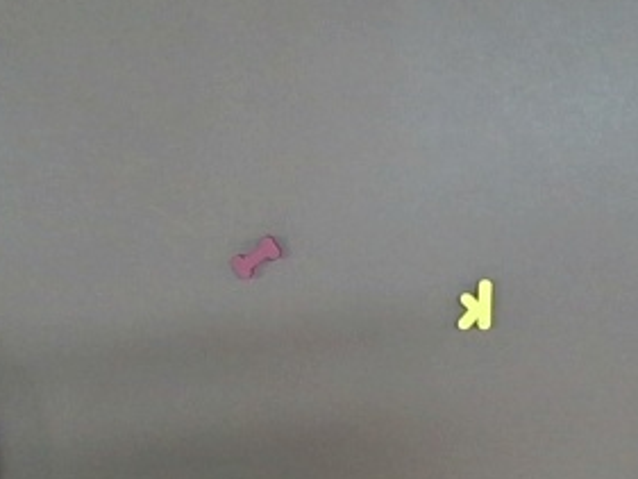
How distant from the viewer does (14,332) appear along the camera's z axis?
62.5cm

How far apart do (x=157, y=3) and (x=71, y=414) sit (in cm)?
28.5

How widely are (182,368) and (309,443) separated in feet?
0.331

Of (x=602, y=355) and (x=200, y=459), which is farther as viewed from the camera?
(x=200, y=459)

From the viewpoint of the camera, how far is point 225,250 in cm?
60.2

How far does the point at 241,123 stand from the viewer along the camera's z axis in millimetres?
595

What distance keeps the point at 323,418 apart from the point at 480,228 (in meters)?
0.168

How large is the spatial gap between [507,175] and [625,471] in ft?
0.709

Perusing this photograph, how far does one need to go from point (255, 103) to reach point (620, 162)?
0.800ft

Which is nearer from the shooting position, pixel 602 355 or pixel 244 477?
pixel 602 355

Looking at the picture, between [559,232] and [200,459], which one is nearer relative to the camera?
[559,232]

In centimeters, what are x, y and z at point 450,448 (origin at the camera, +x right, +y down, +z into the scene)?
(9.0, 14.3, 58.9)

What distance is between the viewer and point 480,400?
1.916 ft

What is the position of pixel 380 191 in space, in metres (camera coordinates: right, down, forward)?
(0.042, -0.031, 0.585)

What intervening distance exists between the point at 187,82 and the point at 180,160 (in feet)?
0.168

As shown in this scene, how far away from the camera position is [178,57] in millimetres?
599

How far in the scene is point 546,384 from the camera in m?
0.577

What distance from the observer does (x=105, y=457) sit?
62.2 centimetres

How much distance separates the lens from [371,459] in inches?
23.48

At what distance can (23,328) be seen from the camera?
62.4cm

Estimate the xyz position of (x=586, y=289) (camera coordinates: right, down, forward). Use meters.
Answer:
(0.179, 0.033, 0.570)
